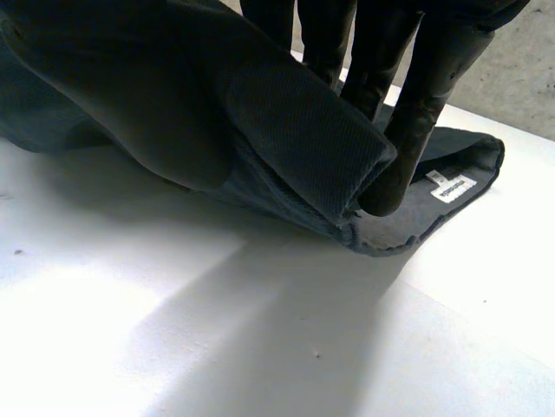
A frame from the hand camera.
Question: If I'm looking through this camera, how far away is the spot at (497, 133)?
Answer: ~535 mm.

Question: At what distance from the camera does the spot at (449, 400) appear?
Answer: ~144 mm.

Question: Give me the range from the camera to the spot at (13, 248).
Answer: ~170 mm.

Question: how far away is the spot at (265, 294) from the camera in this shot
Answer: ~174 mm.

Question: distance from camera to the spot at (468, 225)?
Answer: ~268 mm.

